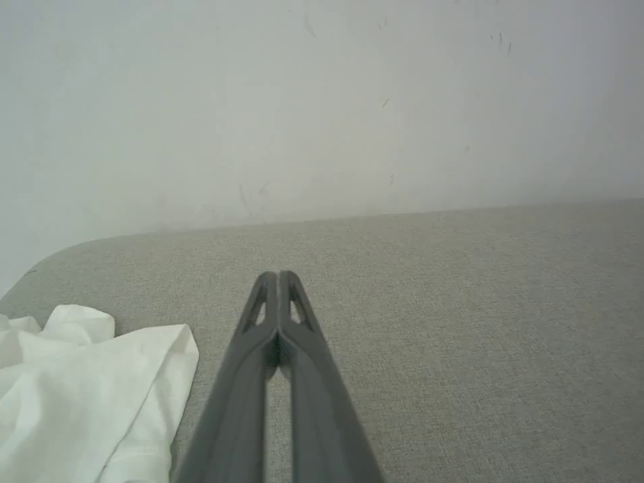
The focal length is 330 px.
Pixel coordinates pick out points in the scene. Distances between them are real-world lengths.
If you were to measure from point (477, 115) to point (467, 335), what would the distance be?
427mm

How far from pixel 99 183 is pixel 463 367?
58.8 cm

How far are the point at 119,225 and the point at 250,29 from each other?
0.41 metres

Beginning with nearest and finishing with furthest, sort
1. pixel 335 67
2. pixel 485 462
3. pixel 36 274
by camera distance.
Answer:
1. pixel 485 462
2. pixel 36 274
3. pixel 335 67

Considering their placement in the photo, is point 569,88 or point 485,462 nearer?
point 485,462

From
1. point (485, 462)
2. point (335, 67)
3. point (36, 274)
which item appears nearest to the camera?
point (485, 462)

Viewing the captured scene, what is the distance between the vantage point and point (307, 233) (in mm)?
427

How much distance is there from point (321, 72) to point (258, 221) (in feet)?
0.91

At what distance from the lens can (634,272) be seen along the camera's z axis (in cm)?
35.1

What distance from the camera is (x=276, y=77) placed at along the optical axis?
0.48m

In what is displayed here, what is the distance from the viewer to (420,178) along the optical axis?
61.6 cm

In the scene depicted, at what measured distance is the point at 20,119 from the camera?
0.45 metres

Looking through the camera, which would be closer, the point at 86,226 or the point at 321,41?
the point at 321,41

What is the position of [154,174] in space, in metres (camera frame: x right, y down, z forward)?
(-0.285, -0.113, 0.533)

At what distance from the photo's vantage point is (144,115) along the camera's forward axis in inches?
18.77

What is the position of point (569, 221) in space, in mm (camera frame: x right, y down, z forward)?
(318, -26, 448)

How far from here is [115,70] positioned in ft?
1.43

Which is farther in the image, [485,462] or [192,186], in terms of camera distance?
[192,186]

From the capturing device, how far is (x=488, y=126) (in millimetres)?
577

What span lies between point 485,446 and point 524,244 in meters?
0.26

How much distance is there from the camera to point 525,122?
0.58 m

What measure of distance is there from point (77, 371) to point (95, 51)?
43.9 cm

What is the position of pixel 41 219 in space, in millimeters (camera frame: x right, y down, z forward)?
(-511, -39, 546)
